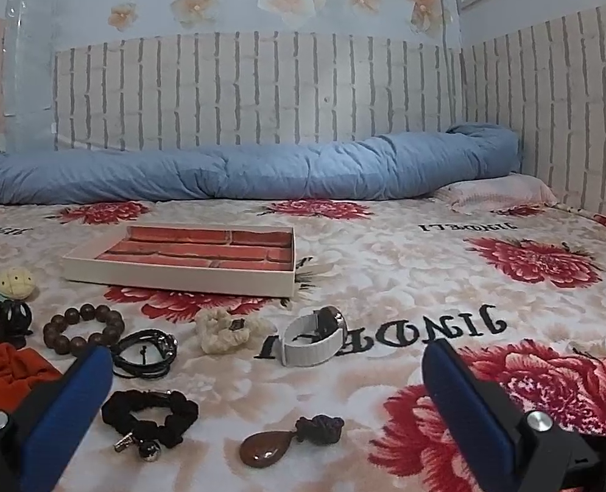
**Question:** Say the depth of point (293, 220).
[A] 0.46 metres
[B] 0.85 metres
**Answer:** B

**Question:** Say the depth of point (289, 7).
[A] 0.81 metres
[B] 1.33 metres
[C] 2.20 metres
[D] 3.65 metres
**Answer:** B

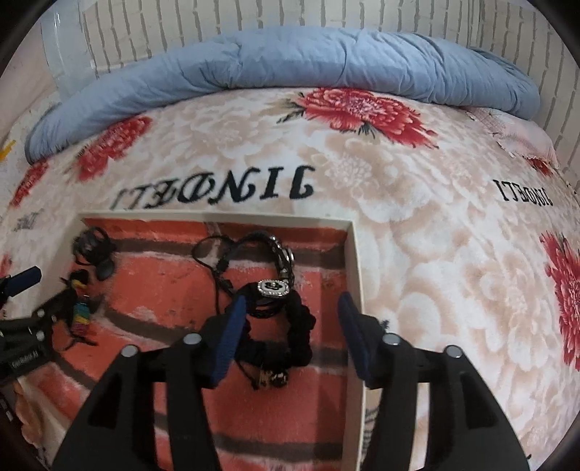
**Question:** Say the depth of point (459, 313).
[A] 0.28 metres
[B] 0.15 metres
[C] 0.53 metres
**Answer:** B

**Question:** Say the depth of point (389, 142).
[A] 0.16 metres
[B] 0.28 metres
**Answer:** B

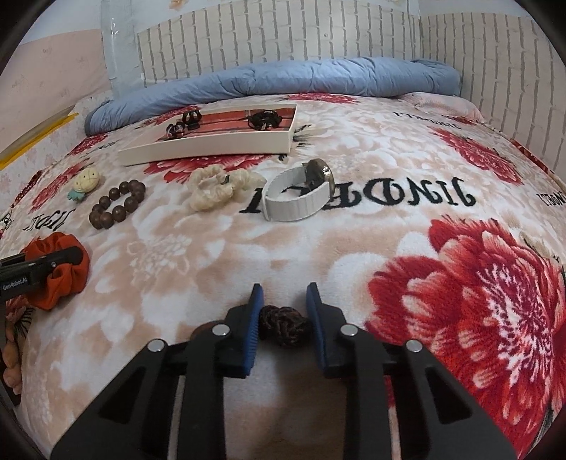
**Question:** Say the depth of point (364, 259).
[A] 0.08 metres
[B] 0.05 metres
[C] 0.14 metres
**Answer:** C

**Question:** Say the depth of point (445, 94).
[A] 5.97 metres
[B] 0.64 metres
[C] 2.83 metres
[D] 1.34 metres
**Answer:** B

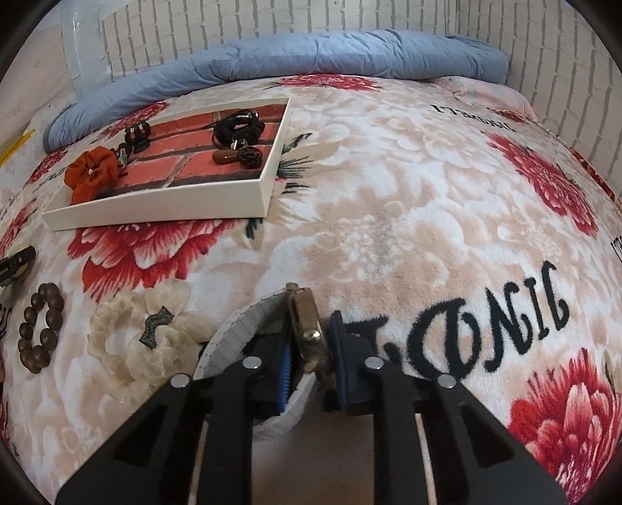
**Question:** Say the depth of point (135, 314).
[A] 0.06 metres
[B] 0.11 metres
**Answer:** B

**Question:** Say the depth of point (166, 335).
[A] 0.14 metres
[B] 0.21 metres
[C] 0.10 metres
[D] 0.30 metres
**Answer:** C

